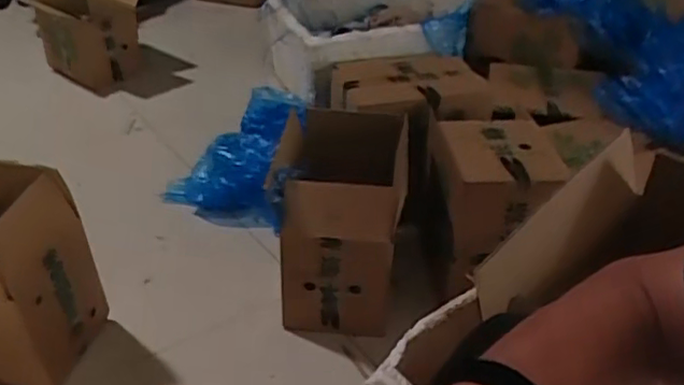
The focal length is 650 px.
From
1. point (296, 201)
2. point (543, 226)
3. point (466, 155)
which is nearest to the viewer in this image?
point (543, 226)

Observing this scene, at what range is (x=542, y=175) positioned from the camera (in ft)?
3.550

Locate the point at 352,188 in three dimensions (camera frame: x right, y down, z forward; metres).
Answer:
(0.016, -0.006, 1.044)

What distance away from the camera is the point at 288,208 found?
3.398 feet

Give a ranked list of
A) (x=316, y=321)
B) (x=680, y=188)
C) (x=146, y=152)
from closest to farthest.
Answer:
(x=680, y=188) → (x=316, y=321) → (x=146, y=152)

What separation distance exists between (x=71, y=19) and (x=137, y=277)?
0.857m

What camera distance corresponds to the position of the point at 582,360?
1.183 ft

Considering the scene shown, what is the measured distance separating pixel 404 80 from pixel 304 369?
0.646m

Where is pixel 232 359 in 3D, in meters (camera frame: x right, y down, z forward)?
(-0.187, 0.287, 1.094)

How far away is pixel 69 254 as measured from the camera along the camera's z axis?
3.220 feet

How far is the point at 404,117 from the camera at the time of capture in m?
1.308

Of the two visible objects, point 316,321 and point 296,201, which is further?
point 316,321

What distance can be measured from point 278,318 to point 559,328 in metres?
0.848

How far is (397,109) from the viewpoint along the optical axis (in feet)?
4.261

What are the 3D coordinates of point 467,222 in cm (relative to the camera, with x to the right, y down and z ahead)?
(21.1, 5.1, 110.5)

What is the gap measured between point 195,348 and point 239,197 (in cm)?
41.0

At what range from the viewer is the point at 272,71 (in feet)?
6.761

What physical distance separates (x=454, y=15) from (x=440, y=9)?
612mm

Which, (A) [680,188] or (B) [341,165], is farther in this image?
(B) [341,165]

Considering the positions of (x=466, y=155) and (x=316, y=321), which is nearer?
(x=316, y=321)

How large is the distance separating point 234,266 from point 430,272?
1.351 ft

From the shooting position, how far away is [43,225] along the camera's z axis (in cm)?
91.1

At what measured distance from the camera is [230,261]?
52.70 inches
